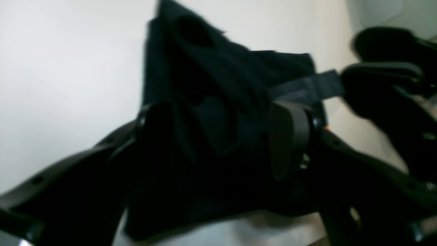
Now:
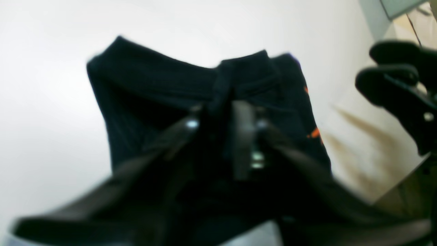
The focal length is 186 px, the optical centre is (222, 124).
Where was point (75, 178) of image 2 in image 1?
[54, 113]
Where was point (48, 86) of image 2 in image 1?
[51, 17]
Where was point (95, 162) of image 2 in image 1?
[81, 103]
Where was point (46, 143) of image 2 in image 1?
[33, 70]
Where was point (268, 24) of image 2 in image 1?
[275, 30]
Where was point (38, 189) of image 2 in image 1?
[9, 113]
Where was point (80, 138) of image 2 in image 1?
[70, 75]
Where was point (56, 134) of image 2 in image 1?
[46, 64]
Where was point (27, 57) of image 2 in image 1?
out of view
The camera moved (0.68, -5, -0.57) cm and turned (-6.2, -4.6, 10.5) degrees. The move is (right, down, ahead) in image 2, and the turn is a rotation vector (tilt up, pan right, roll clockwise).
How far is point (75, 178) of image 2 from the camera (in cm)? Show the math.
In image 1: (54, 113)
Lens distortion: small
Corrected for the turn = (54, 113) rotated by (6.2, 4.6, -10.5) degrees = (78, 122)
Parallax in y = 122 − 178 = -56 px
Pixels from centre = 122 − 124 = -2 px
Depth = (focal length × move down − pixels from centre × move ahead) ÷ parallax = (186 × (-5) − (-2) × (-0.57)) ÷ (-56) = (-930 − 1.14) ÷ (-56) = -931.14 ÷ (-56) = 16.6 cm
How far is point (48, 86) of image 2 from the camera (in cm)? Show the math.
In image 1: (51, 17)
Lens distortion: small
Corrected for the turn = (51, 17) rotated by (6.2, 4.6, -10.5) degrees = (50, 30)
Parallax in y = 30 − 86 = -56 px
Pixels from centre = 30 − 124 = -94 px
Depth = (focal length × move down − pixels from centre × move ahead) ÷ parallax = (186 × (-5) − (-94) × (-0.57)) ÷ (-56) = (-930 − 53.58) ÷ (-56) = -983.58 ÷ (-56) = 17.6 cm
